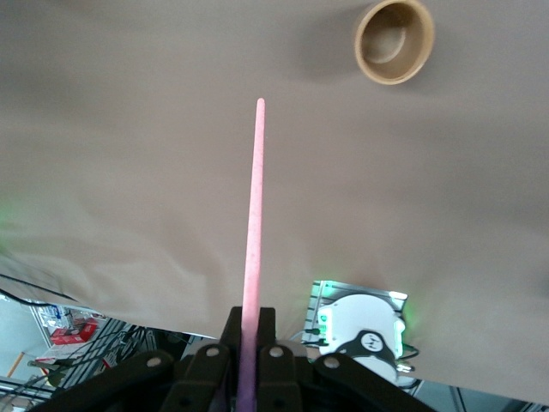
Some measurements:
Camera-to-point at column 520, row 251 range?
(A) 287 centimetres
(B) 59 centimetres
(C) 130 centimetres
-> B
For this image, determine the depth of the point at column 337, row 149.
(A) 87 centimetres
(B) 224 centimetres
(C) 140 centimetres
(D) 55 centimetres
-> D
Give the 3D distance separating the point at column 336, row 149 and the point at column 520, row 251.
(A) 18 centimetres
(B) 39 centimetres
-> B
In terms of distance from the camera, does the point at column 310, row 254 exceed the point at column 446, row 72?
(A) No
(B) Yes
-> B
